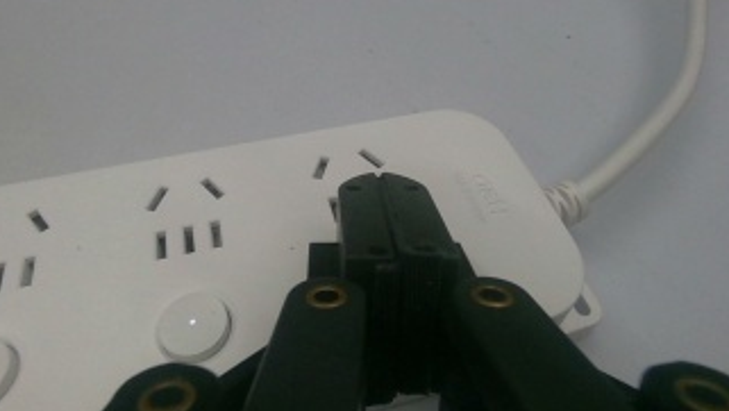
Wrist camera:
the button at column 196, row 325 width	0.015 m
